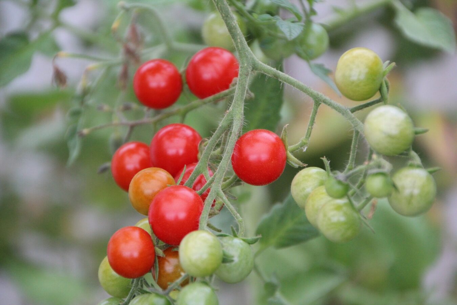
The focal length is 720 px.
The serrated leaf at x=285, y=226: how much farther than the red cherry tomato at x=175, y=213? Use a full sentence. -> From the camera, the serrated leaf at x=285, y=226 is more distant than the red cherry tomato at x=175, y=213 by 11.5 cm.
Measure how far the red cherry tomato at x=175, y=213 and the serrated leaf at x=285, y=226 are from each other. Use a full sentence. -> The vector from the red cherry tomato at x=175, y=213 to the serrated leaf at x=285, y=226 has a length of 12.8 cm.
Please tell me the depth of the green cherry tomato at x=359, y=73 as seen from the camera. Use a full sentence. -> The z-distance from the camera to the green cherry tomato at x=359, y=73 is 30.9 cm.
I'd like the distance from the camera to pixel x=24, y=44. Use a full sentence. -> The z-distance from the camera to pixel x=24, y=44 is 45.6 cm.
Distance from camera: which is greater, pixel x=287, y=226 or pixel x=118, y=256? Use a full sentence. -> Between pixel x=287, y=226 and pixel x=118, y=256, the greater distance from the camera belongs to pixel x=287, y=226.
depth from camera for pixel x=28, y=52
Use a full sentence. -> Relative to the camera, pixel x=28, y=52 sits at a depth of 45.2 cm.
